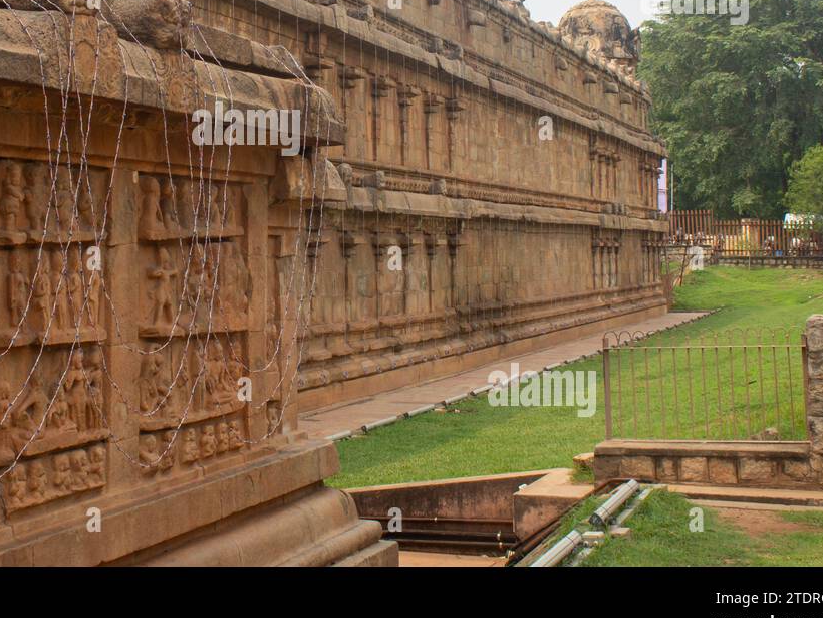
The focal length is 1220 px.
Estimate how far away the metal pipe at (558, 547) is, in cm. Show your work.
Edge pixels: (537, 566), (579, 531)
Actual span ≈ 36.0 cm
Apparent span = sqrt((579 - 537)^2 + (566 - 531)^2) = 55 px
Distance from the camera = focal length * actual span / apparent span = 1220 * 36.0 / 55 = 798.5 cm
